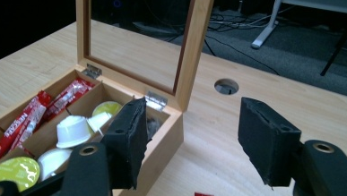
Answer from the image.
Question: Nearer to camera: the box located at column 167, row 139, or the surface at column 65, row 41?
Answer: box located at column 167, row 139

Question: please estimate depth for the surface at column 283, row 114
(Unit: cm)
Answer: 34.4

Question: Could you check if the surface at column 12, row 116 is closer to the camera than 20 centimeters? Write 1 for yes and 0 for no.
Answer: 0

Question: What is the Euclidean distance between the box located at column 167, row 139 and the surface at column 65, row 41? (Unit: cm)
Answer: 47.9

Question: how far past the surface at column 119, row 174 is the surface at column 130, row 91, depth-wise
(Unit: cm)
Answer: 22.8

Question: From the camera, how far is the surface at column 274, row 41? (Unit: cm)
Answer: 163.4

Question: what is distance between the surface at column 130, row 91 and the surface at column 274, row 41
(Unit: cm)
Answer: 168.8

Question: How long would a straight line from the surface at column 283, row 114 to the surface at column 12, row 116 be? (Unit: cm)
Answer: 43.6

